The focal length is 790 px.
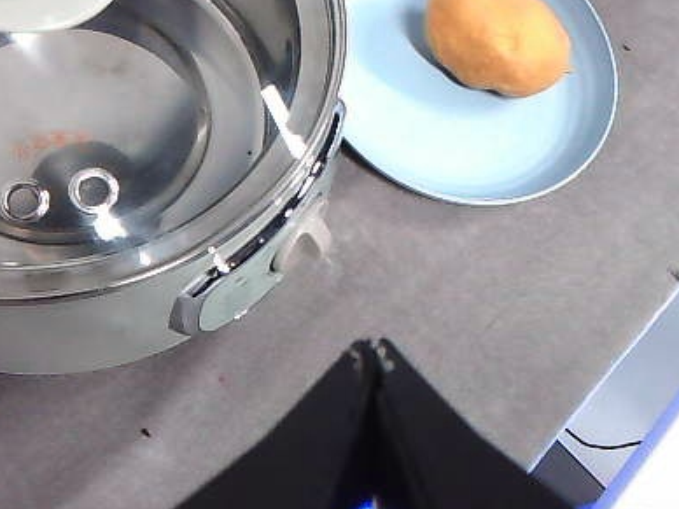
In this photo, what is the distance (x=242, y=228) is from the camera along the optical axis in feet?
1.001

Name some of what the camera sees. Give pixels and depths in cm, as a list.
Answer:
- potato (497,30): 44.9 cm
- steamer (63,329): 30.6 cm
- plate (412,126): 47.6 cm

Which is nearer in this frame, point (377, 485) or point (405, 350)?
point (377, 485)

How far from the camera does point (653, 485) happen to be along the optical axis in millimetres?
434

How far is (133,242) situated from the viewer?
0.295 meters

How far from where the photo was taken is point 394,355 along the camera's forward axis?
0.125 m

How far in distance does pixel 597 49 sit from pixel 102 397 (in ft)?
1.195

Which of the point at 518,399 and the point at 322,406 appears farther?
the point at 518,399

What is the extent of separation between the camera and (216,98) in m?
0.410

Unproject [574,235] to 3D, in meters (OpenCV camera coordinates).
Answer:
(0.143, -0.012, 0.479)

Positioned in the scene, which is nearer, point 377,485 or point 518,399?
point 377,485

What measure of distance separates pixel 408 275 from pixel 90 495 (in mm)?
196

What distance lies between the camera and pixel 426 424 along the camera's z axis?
0.100 m

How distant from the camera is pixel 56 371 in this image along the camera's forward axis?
36.2cm

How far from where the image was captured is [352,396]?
0.359 feet

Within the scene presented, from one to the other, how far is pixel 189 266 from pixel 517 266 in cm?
23.1

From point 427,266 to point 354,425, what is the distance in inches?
13.91

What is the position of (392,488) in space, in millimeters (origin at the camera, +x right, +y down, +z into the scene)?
(7, 30, 103)
